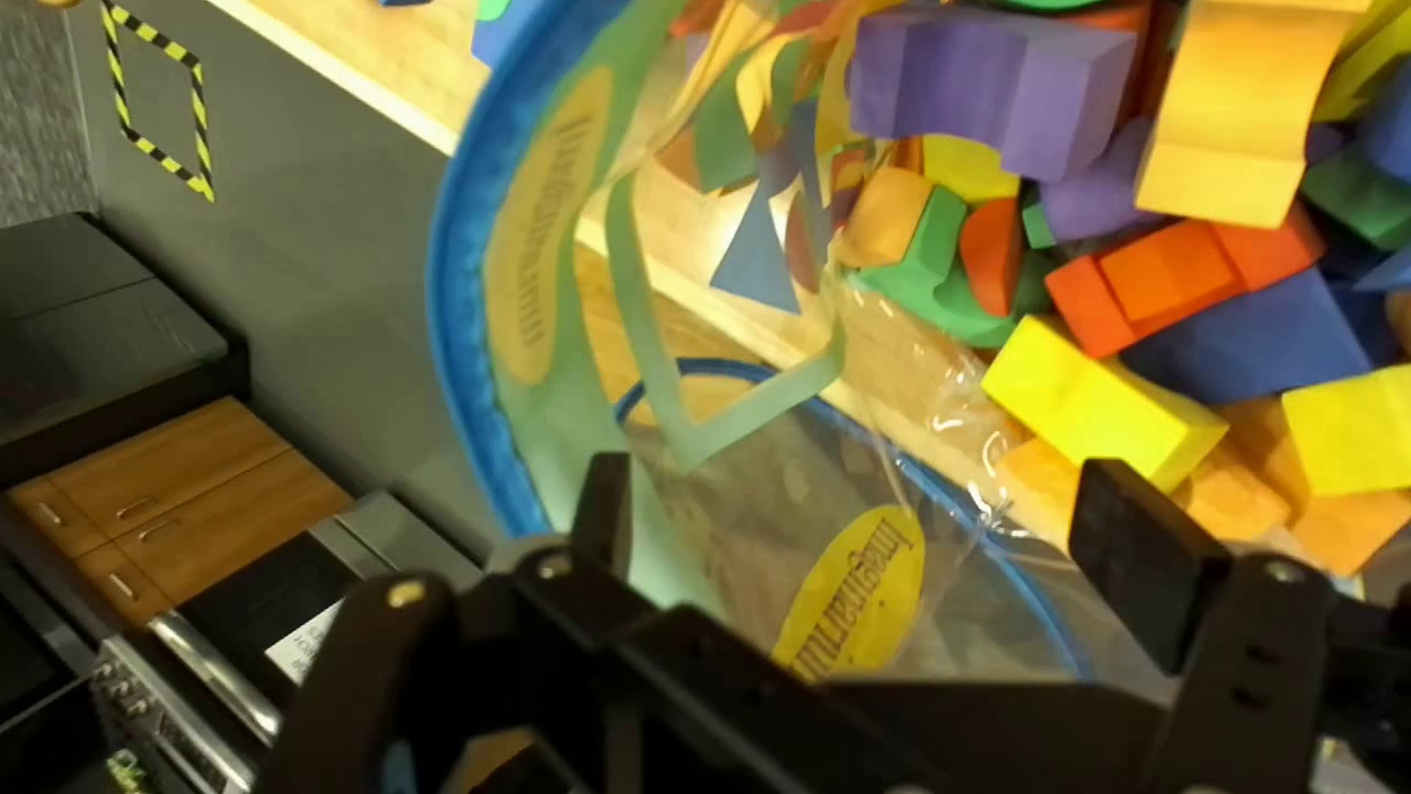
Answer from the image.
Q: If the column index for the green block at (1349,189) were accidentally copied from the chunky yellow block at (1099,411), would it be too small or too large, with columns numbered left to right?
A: too small
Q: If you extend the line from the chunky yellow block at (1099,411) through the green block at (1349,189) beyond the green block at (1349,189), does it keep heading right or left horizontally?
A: right
